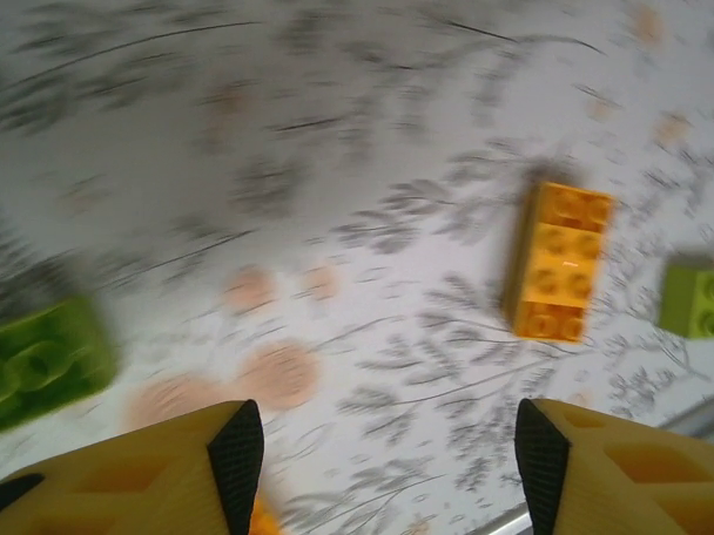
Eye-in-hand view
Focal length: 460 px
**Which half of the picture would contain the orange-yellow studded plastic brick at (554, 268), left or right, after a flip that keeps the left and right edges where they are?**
right

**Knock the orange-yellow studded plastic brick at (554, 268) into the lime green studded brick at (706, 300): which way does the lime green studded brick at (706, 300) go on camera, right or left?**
right

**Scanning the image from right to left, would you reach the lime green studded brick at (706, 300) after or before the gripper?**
before

